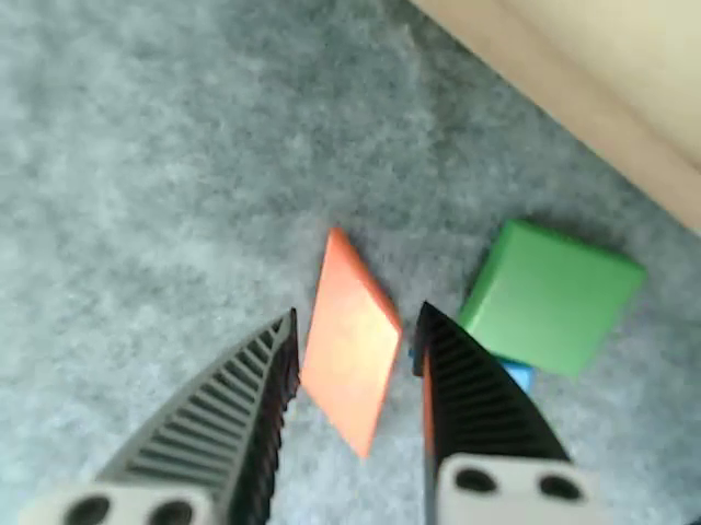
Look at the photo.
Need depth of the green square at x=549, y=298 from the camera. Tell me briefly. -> Somewhere near 0.136 meters.
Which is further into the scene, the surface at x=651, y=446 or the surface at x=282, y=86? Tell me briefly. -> The surface at x=651, y=446, I'd say.
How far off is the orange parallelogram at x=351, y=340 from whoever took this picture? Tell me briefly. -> Somewhere near 0.148 meters.
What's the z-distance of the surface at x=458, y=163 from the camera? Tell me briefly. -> The surface at x=458, y=163 sits about 0.133 meters away.
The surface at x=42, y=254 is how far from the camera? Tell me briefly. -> Depth: 0.151 meters.
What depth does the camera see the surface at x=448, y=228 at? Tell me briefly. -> 0.140 meters.
